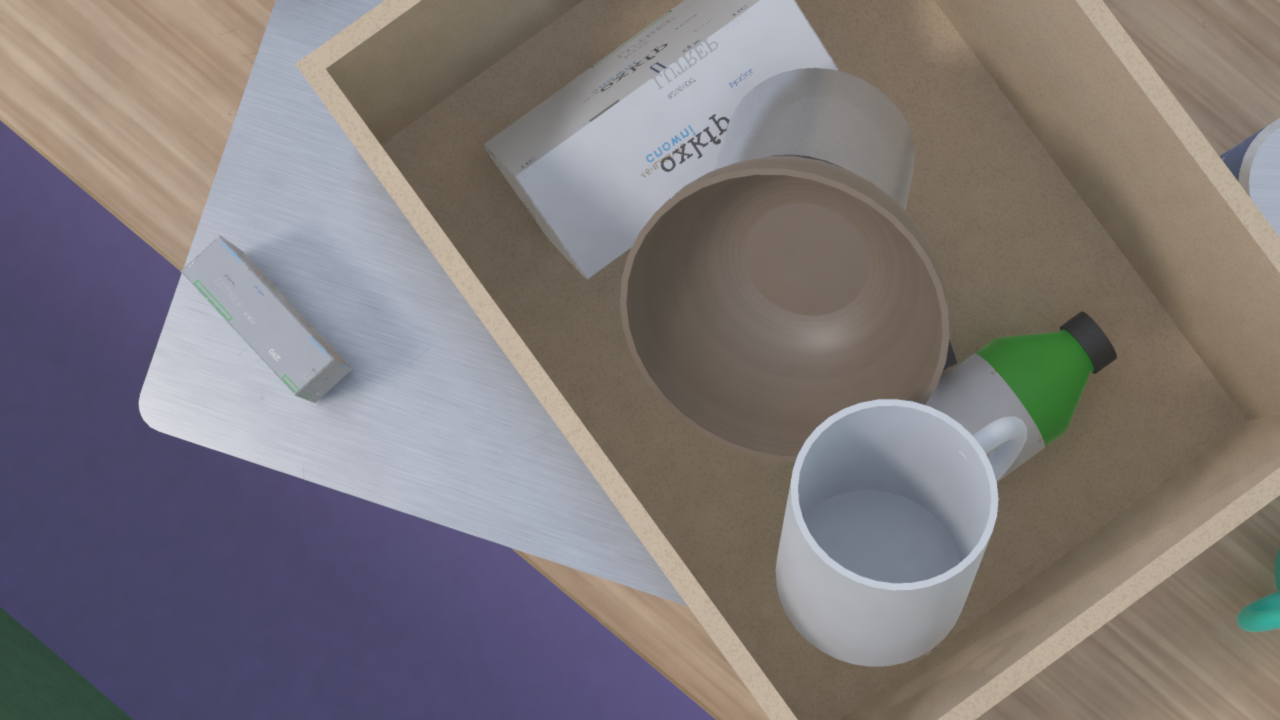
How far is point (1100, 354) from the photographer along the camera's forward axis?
1.220 meters

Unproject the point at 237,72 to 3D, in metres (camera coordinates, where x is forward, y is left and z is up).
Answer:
(1.277, 0.212, 0.151)

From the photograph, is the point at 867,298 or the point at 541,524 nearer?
the point at 867,298

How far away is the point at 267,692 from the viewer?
6.671ft

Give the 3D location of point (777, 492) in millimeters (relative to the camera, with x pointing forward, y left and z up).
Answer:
(1257, -71, -69)

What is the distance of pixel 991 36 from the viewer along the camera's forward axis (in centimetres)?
121.9

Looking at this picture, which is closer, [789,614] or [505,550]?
[789,614]

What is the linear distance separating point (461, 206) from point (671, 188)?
14.0 cm

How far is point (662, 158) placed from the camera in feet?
3.853

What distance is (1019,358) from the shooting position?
3.960 feet

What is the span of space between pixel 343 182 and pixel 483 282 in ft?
0.298

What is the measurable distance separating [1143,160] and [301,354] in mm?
414

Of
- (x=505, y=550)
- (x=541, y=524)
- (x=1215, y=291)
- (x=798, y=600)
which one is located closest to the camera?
(x=798, y=600)

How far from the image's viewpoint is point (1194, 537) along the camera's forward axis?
1039 mm

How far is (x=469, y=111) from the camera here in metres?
1.270

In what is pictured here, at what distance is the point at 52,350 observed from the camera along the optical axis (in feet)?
6.735

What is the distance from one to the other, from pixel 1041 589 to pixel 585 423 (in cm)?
24.8
